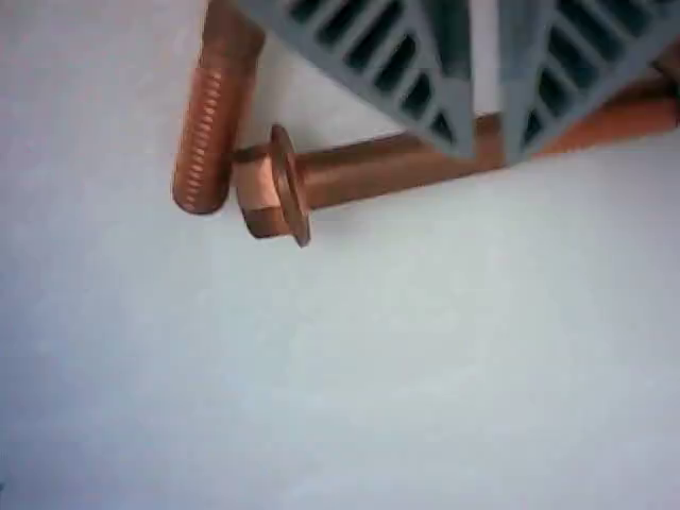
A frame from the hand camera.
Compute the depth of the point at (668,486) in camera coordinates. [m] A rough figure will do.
approximately 0.16 m

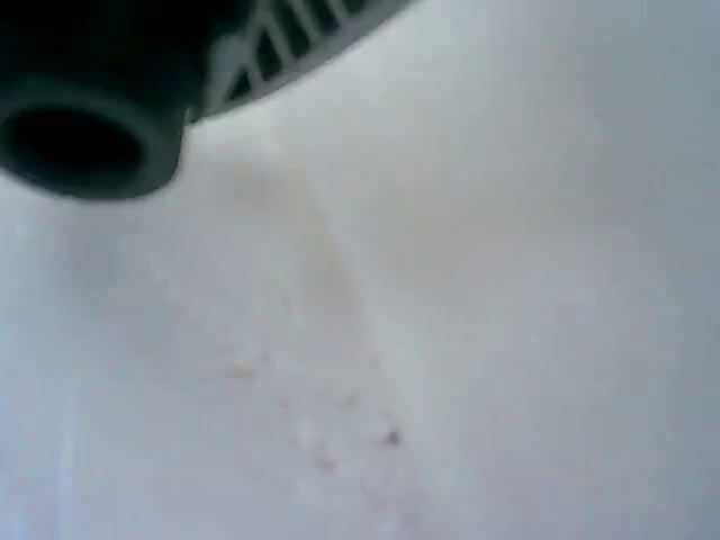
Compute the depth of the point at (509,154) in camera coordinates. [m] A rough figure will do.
approximately 0.15 m

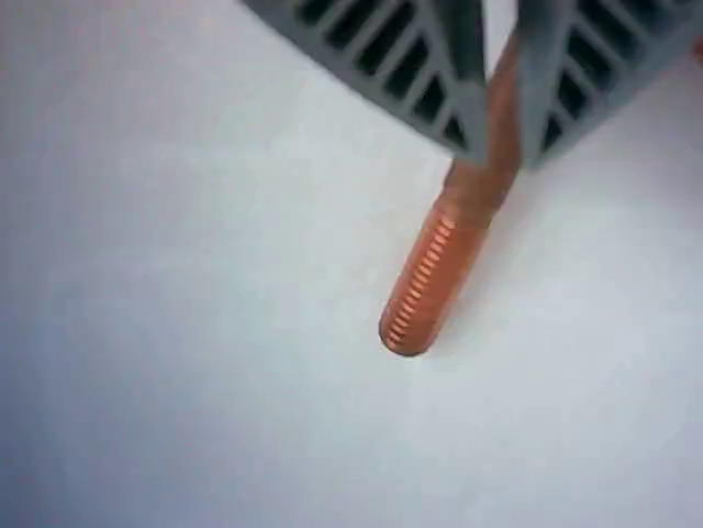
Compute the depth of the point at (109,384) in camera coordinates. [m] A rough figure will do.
approximately 0.15 m

